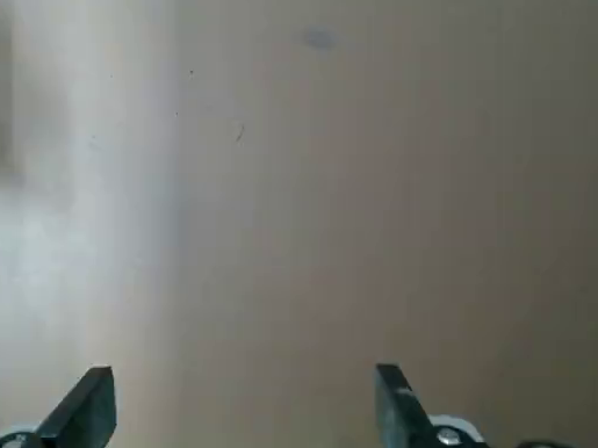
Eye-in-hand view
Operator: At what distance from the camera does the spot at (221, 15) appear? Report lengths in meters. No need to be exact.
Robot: approximately 0.54m
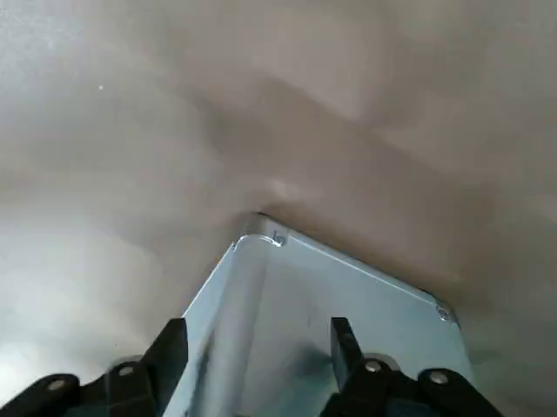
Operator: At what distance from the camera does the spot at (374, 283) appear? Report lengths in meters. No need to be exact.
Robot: approximately 0.20m
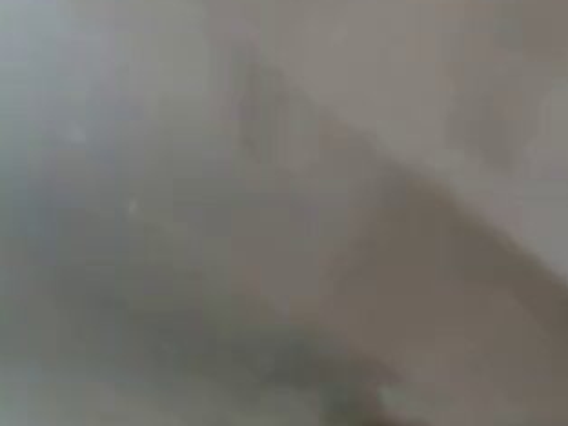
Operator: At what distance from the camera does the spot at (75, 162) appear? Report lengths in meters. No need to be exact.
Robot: approximately 0.22m
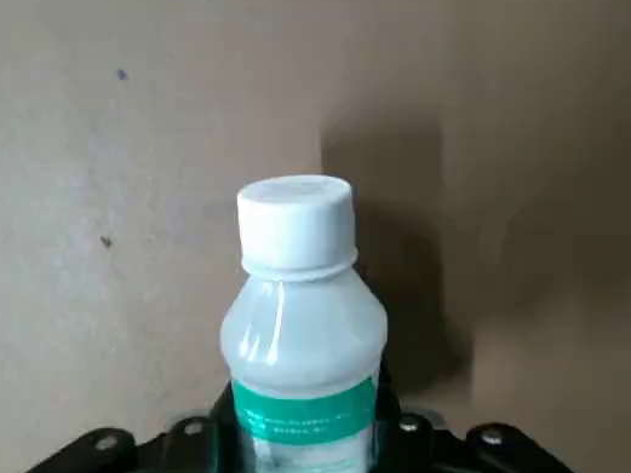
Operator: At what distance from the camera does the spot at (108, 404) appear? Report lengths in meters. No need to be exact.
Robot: approximately 0.19m
